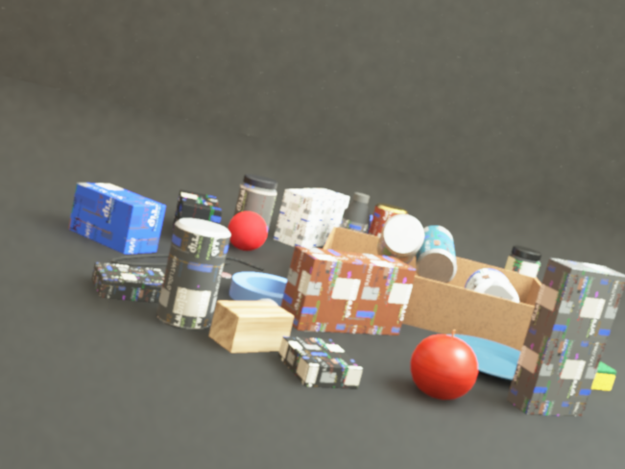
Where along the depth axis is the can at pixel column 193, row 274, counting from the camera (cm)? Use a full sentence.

Seen from the camera, the can at pixel column 193, row 274 lies at a depth of 91.1 cm.

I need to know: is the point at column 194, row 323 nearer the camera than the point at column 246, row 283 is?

yep

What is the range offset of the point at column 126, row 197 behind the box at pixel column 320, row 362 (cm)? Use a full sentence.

Relative to the box at pixel column 320, row 362, the point at column 126, row 197 is further back by 36.8 cm.

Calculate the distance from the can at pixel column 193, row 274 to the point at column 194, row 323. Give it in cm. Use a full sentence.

Measured point to point, the can at pixel column 193, row 274 and the point at column 194, row 323 are 6.1 cm apart.

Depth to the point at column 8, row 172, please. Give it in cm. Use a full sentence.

The depth at the point at column 8, row 172 is 157.6 cm.

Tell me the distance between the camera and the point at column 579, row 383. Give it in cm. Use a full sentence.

The camera is separated from the point at column 579, row 383 by 93.9 cm.

